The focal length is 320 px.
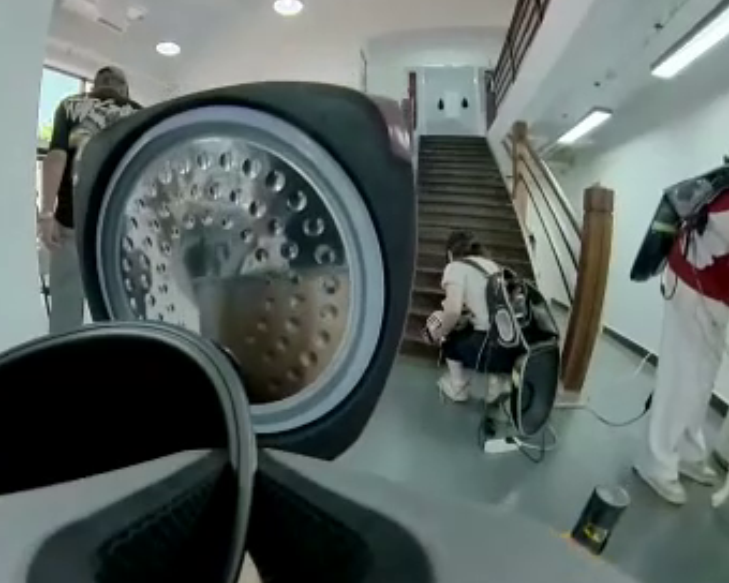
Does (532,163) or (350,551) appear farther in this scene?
(532,163)

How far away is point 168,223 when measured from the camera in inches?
7.72

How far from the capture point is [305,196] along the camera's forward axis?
0.575 feet

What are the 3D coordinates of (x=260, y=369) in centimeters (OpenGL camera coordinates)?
(-7.0, -5.6, -21.6)

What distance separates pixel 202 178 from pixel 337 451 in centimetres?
19.9

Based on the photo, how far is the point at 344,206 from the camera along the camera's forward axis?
0.554ft

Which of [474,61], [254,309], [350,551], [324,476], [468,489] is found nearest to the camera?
[350,551]

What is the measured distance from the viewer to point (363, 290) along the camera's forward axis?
0.596ft

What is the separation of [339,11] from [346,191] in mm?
6533

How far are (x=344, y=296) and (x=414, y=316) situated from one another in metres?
2.556

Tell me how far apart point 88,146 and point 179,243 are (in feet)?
0.357

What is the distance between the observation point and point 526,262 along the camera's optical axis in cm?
315.2

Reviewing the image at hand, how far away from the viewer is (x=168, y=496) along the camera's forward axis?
64 millimetres

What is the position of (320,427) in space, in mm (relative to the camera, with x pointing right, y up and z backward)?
(-25, -88, -202)

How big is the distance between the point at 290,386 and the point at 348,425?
4.8cm

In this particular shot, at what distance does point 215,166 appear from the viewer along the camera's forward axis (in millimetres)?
178

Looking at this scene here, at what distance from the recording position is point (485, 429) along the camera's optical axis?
165.1 cm

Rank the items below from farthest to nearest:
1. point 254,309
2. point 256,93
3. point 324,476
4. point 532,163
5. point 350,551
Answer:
1. point 532,163
2. point 254,309
3. point 256,93
4. point 324,476
5. point 350,551

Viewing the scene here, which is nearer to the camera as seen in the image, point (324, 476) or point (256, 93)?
point (324, 476)

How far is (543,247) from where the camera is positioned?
9.743 ft

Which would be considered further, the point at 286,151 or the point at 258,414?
the point at 258,414

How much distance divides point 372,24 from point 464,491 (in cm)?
635.0

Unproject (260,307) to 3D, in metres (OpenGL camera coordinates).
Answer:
(-0.066, -0.011, -0.203)
